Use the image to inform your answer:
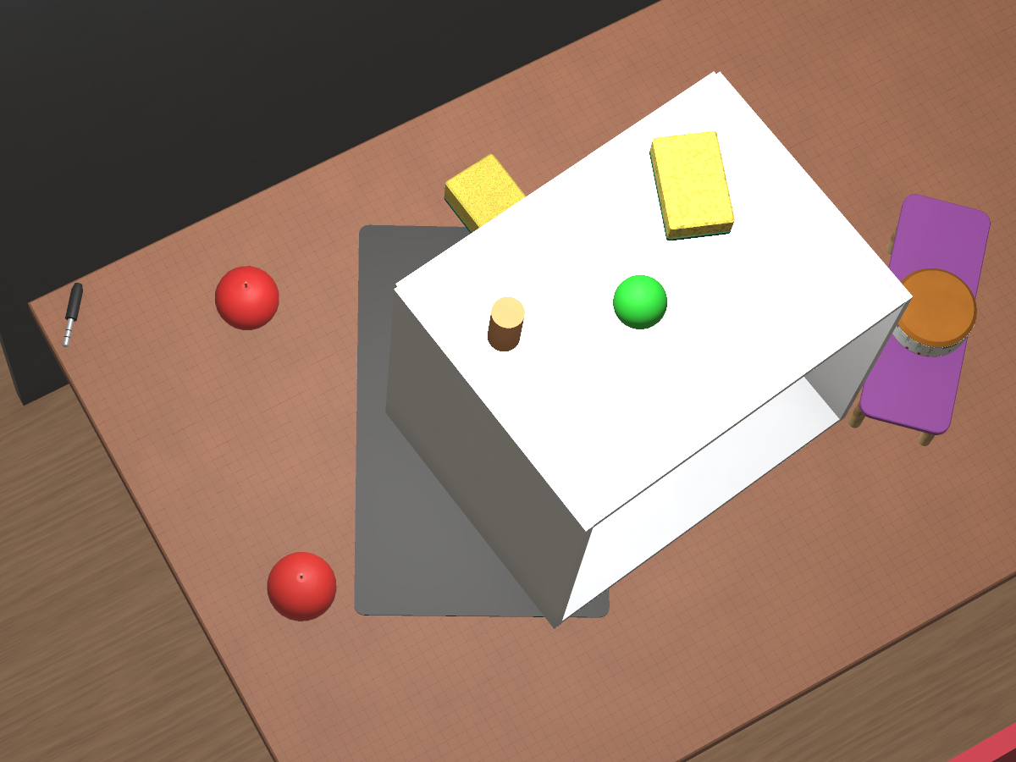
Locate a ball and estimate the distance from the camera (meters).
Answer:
(640, 301), 2.238 meters

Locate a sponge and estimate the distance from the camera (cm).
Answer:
(692, 185), 230.1 cm

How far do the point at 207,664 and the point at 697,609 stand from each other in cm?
84.1

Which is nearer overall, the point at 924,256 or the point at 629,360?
the point at 629,360

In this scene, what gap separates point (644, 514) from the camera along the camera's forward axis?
2549 millimetres

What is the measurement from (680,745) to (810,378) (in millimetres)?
404

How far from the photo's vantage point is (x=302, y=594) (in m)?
2.44

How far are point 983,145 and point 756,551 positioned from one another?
530mm

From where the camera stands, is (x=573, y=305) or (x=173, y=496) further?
(x=173, y=496)

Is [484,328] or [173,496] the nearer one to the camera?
[484,328]

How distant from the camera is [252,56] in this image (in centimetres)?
272.9

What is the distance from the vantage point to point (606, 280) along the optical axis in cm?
229.4

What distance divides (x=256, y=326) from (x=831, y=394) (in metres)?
0.59

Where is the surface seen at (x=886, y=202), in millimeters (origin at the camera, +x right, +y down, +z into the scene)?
(402, -189, 2702)

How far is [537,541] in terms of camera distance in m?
2.37

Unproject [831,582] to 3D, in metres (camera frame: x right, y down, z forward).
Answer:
(0.324, 0.202, 2.548)

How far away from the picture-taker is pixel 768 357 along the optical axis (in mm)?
2278

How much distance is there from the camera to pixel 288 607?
2.45 m

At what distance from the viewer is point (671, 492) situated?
2.56 metres
